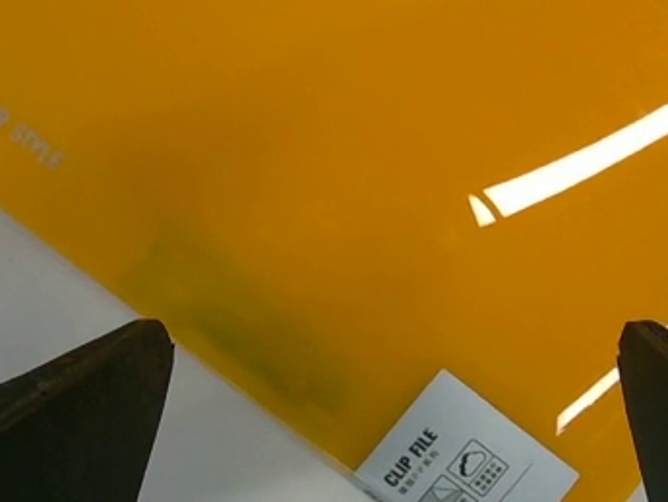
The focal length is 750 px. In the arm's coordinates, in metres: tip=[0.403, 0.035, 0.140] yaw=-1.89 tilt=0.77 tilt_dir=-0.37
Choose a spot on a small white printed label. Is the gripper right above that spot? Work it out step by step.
Small white printed label: at (465, 477)
Where the gripper would land: (389, 246)
Gap right in the image ~ 0.028 m
Gap up in the image ~ -0.092 m
Image right, in the arm's axes = (cos(yaw), sin(yaw)) = (cos(-1.89), sin(-1.89)) = (-0.314, -0.949)
Image up, in the arm's axes = (-sin(yaw), cos(yaw)) = (0.949, -0.314)
Move = gap right * image right + gap up * image up = 0.028 * (-0.314, -0.949) + (-0.092) * (0.949, -0.314) = (-0.096, 0.002) m
Goal = tip + move = (0.403, 0.035) + (-0.096, 0.002) = (0.307, 0.037) m
Length of the move = sqrt((-0.096)**2 + 0.002**2) = 0.096 m
Lined up (within 0.02 m)? 0.096 >= 0.02, so no
